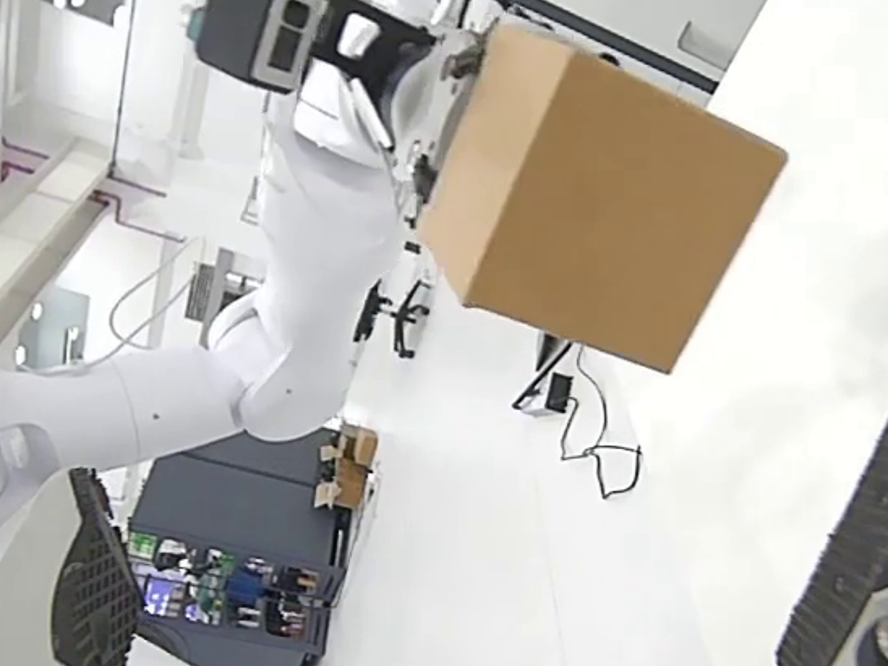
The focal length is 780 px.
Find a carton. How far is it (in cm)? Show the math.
Position in the image: (597, 198)
Edge pixels: (513, 320), (641, 76)
Size in the image = sqrt((641 - 513)^2 + (320 - 76)^2) = 276 px
Physical size ≈ 8.2 cm
Distance from the camera = focal length * physical size / size in the image = 780 * 8.2 / 276 = 23.2 cm
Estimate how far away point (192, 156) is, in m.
6.188
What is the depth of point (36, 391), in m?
0.573
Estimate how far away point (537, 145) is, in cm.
22.6
